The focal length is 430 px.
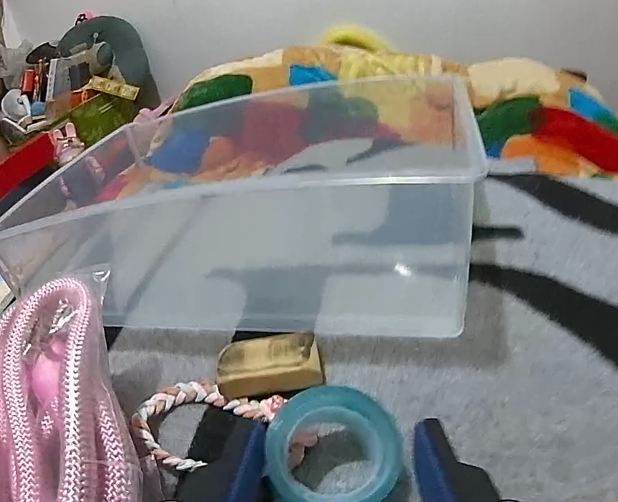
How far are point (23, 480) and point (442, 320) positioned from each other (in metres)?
0.162

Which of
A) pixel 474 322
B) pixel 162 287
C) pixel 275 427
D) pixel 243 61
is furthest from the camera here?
pixel 243 61

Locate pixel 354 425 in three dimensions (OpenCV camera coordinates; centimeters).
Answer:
(1.3, 5.0, 11.6)

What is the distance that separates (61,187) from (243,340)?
17.7 cm

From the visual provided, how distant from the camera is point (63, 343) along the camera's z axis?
0.444ft

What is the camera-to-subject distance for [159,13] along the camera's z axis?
5.223 feet

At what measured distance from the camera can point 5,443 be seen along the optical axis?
0.114 m

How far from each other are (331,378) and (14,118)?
7.005ft

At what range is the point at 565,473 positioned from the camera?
0.100 meters

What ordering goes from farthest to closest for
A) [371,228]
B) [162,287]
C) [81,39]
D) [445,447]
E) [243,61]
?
[81,39] > [243,61] > [162,287] > [371,228] > [445,447]

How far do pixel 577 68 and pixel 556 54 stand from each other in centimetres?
10.4

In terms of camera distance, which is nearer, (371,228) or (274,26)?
(371,228)

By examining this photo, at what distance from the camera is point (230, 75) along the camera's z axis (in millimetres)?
758

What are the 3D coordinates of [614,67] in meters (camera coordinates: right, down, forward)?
(1.200, -0.820, 1.294)

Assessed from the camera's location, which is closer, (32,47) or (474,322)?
(474,322)

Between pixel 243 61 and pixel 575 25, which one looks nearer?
pixel 243 61

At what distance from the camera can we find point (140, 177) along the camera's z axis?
0.332 m

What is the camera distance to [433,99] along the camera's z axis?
0.822 ft

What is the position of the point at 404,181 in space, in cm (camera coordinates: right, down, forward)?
(2.8, -2.1, 12.6)

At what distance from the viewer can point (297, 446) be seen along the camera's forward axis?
12.7 centimetres

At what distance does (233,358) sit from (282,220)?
0.185ft

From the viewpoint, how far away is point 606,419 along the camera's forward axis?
0.358 feet

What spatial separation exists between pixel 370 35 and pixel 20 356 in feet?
5.555
